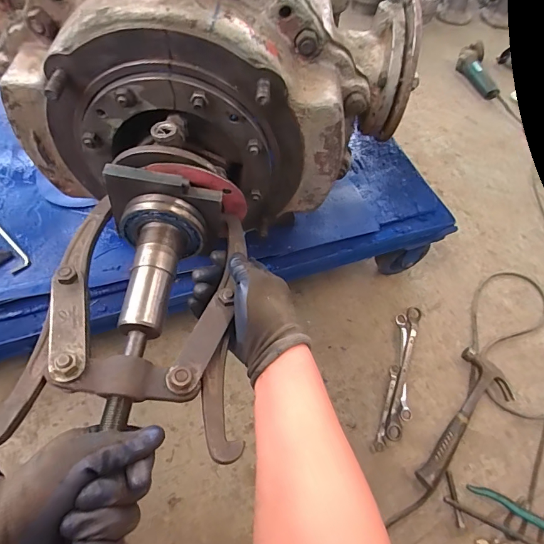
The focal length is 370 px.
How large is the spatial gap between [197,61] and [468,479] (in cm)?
87.4

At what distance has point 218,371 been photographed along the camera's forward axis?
37.9cm

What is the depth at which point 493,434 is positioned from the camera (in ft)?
2.63

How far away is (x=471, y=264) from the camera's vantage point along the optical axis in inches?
41.25

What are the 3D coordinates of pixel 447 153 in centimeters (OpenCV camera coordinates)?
(60.6, -40.9, 129.4)

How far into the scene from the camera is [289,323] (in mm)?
381

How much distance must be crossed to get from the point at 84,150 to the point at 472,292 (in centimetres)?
94.8

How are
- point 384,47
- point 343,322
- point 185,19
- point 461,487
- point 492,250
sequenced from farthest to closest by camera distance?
point 492,250 → point 343,322 → point 461,487 → point 384,47 → point 185,19

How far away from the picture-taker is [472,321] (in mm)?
947

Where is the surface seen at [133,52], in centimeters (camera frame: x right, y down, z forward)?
(-14.7, -23.3, 39.8)

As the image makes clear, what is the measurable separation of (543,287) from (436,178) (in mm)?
451

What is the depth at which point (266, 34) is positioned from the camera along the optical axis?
0.42 meters

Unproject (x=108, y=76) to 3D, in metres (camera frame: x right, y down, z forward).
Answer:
(-0.183, -0.218, 0.418)

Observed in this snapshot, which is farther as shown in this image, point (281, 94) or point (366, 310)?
point (366, 310)

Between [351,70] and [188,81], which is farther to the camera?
[351,70]

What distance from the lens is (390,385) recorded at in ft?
2.74

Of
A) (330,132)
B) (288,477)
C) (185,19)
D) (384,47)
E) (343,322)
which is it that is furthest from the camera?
(343,322)

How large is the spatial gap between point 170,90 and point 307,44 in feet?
0.57

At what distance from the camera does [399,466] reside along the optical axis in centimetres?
76.0

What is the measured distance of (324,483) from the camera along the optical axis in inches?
10.90

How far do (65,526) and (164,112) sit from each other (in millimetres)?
411

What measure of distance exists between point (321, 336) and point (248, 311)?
54.2 cm

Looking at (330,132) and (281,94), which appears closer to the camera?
(281,94)
